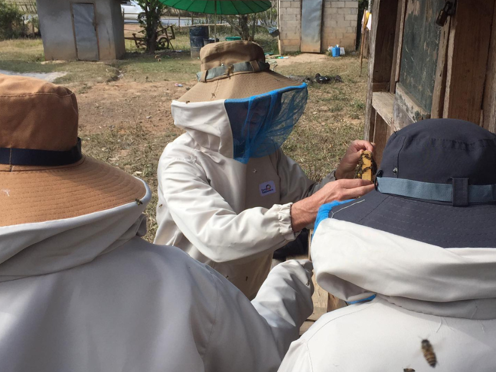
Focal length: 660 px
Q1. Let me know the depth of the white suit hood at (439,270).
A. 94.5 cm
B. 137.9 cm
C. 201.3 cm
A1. A. 94.5 cm

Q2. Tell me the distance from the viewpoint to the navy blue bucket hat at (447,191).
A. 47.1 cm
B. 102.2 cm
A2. B. 102.2 cm

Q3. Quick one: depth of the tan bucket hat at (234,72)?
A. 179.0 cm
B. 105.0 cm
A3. A. 179.0 cm

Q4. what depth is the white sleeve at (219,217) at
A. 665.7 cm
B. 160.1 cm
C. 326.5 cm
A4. B. 160.1 cm

